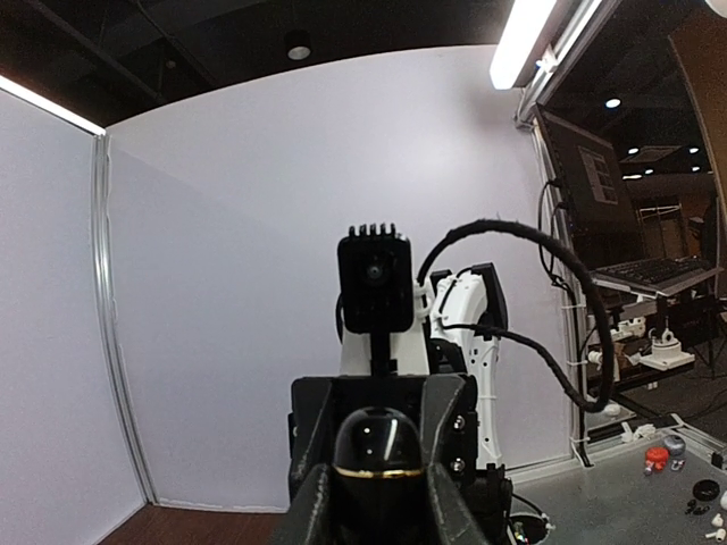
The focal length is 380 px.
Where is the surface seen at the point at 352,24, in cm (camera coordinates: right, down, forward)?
(-14.1, -178.9, 221.9)

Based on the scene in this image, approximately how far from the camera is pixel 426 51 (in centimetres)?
73.5

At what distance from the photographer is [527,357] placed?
0.702 metres

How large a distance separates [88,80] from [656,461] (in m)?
3.898

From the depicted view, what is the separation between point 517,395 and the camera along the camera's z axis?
70.1cm

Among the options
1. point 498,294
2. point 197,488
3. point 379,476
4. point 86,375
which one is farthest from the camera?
point 197,488

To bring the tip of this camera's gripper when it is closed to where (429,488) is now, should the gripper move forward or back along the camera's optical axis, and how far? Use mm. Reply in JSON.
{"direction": "back", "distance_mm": 20}

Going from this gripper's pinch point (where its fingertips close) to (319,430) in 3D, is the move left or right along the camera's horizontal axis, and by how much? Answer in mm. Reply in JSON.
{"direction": "left", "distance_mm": 23}

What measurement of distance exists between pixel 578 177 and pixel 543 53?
0.215 metres

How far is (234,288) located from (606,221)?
0.736 m

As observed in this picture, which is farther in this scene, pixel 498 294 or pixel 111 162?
pixel 111 162

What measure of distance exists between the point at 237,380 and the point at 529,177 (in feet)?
2.401

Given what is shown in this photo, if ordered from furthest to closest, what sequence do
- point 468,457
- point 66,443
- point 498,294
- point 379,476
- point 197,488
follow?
point 197,488 > point 66,443 > point 498,294 > point 468,457 > point 379,476

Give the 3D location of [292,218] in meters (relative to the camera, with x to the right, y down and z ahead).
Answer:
(-0.162, -0.132, 0.751)

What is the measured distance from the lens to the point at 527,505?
1.845ft

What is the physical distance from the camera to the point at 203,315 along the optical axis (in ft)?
2.504

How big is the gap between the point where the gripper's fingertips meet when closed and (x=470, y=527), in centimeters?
3.8

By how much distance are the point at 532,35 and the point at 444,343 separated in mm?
444

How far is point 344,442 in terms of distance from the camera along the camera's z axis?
3.29 inches

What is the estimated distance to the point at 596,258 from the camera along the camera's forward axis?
629 mm

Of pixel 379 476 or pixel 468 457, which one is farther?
pixel 468 457

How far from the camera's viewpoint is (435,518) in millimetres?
65

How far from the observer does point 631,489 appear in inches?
19.74

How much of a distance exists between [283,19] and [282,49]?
0.222 m

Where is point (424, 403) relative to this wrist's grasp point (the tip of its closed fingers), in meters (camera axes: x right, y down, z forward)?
(0.021, -0.001, 0.068)

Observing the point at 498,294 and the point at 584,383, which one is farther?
the point at 584,383

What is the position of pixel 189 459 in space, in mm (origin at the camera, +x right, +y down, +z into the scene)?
(-428, 407, 758)
